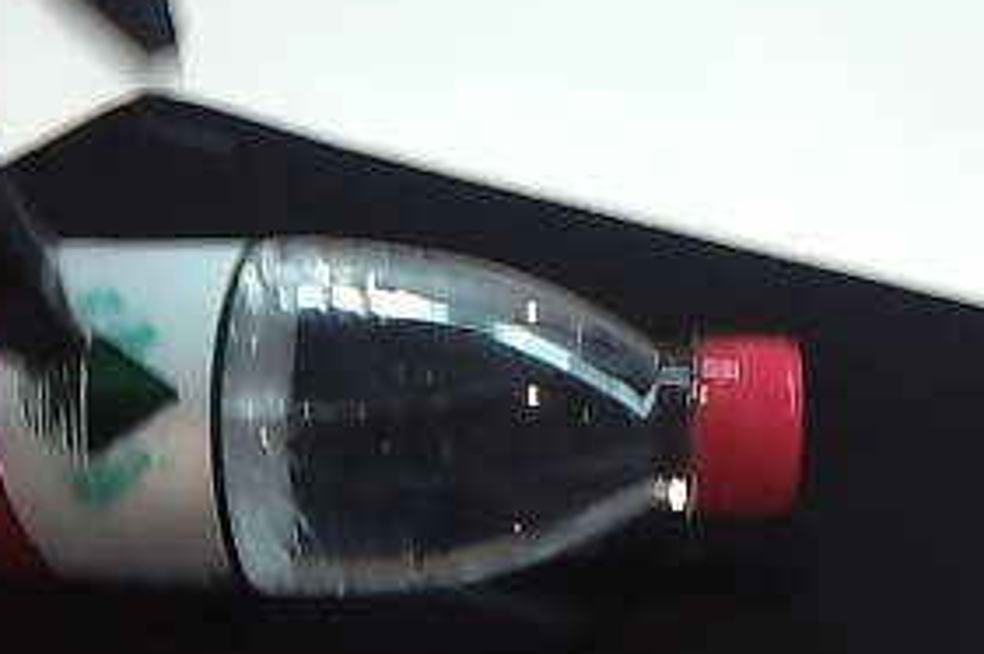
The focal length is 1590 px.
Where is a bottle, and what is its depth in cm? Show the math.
Location: (288, 417)
Endpoints: (172, 581), (174, 242)
Size in the image = sqrt((174 - 172)**2 + (581 - 242)**2) = 339 px
True size ~ 6.0 cm
Distance = focal length * true size / size in the image = 1590 * 6.0 / 339 = 28.1 cm
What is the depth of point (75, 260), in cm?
28.3
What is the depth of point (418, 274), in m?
0.287
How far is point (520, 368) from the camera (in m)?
0.278
